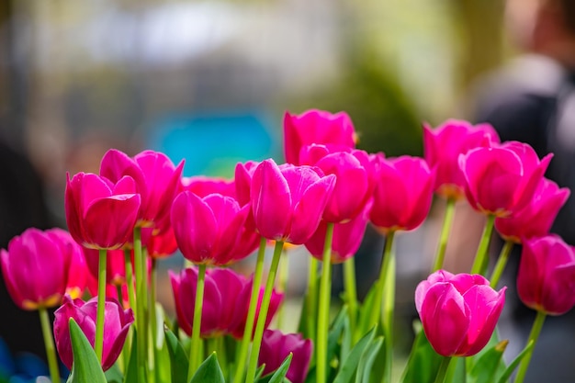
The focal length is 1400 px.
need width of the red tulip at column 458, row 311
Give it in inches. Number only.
2

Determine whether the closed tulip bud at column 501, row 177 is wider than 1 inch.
yes

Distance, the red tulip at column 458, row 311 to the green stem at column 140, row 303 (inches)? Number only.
9

